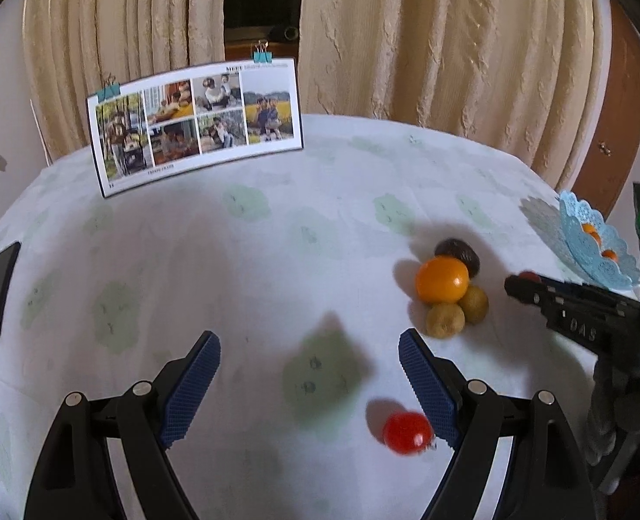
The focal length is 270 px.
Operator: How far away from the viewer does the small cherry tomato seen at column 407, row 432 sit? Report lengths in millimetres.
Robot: Roughly 108 mm.
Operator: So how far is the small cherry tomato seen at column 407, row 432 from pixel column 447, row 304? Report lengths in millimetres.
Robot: That's roughly 90 mm.
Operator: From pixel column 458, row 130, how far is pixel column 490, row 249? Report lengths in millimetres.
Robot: Straight line: 591 mm.
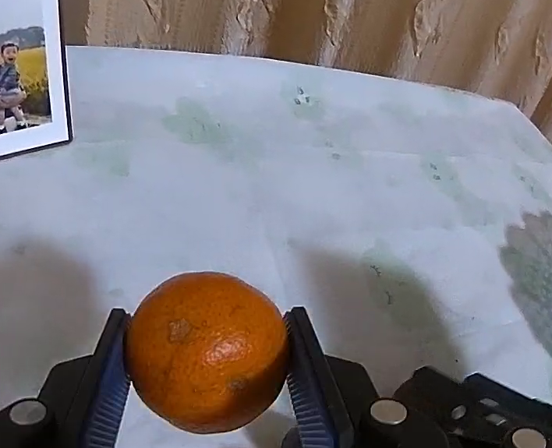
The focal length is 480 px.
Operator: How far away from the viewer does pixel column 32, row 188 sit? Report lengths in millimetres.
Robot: Roughly 285 mm.
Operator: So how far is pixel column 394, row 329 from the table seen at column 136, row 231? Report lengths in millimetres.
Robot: That's roughly 173 mm.
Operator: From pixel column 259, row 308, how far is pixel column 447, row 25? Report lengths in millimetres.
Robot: Straight line: 862 mm.
